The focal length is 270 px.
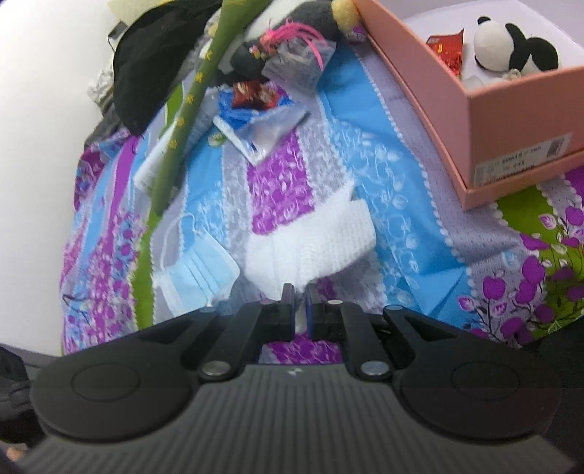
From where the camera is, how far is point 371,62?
0.305 m

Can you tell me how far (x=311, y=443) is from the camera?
35 mm

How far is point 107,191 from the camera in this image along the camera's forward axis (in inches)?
23.34

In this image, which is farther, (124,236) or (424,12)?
(124,236)

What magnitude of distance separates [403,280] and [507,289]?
0.275 feet

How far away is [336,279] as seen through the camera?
22.4 centimetres

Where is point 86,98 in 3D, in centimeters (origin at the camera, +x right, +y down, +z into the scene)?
(-149.4, -89.9, 132.6)

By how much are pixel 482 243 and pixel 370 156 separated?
4.80 inches

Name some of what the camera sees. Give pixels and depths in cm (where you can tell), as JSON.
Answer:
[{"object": "soft white cloth", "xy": [310, 240]}, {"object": "bed", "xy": [397, 204], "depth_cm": 21.2}]

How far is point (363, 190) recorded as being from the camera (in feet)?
0.776

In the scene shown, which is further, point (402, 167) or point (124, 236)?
point (124, 236)

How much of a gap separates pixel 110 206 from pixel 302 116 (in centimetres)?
52.5

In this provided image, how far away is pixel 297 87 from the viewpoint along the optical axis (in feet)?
1.136

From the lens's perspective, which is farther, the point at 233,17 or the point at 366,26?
the point at 233,17

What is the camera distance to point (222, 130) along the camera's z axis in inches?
14.78

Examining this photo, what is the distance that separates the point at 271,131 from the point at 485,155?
246 millimetres

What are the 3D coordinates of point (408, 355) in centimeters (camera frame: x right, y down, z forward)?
(3.1, 3.6, 6.4)

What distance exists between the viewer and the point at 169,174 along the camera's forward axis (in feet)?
1.295
